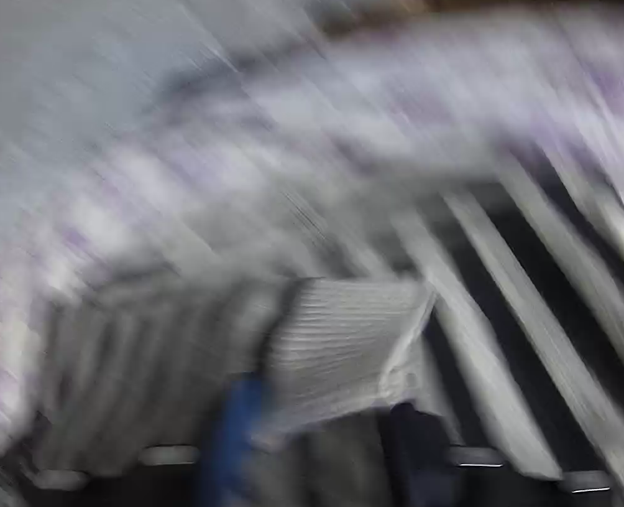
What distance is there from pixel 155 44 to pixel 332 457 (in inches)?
25.28

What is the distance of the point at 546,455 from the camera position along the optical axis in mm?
94

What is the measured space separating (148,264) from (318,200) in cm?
14.6

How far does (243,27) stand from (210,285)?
46.0 cm

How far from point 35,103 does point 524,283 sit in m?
0.827

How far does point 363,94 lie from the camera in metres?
0.308

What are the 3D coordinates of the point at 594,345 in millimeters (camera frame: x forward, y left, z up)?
(111, -107, -33)

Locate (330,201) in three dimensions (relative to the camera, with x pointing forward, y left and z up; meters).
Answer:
(0.245, -0.012, 0.034)

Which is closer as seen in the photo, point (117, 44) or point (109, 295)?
point (109, 295)

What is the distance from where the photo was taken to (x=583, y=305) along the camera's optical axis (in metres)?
0.124

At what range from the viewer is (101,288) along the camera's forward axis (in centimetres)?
28.8

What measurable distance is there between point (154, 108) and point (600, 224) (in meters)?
0.669

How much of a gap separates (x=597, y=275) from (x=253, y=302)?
0.549ft

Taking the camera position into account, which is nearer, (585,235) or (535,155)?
(585,235)

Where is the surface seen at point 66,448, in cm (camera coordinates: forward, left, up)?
(17.1, 15.0, -11.3)

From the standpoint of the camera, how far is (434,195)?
0.211 metres

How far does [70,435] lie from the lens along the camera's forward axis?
0.178m

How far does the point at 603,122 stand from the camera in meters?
0.187

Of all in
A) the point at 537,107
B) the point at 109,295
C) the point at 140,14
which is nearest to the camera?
the point at 537,107

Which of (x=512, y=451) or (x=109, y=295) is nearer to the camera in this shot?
(x=512, y=451)

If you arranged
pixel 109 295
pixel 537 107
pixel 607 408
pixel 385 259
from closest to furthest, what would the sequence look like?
pixel 607 408 → pixel 385 259 → pixel 537 107 → pixel 109 295

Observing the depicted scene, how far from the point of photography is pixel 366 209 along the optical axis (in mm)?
225

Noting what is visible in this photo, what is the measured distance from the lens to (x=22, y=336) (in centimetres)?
29.7
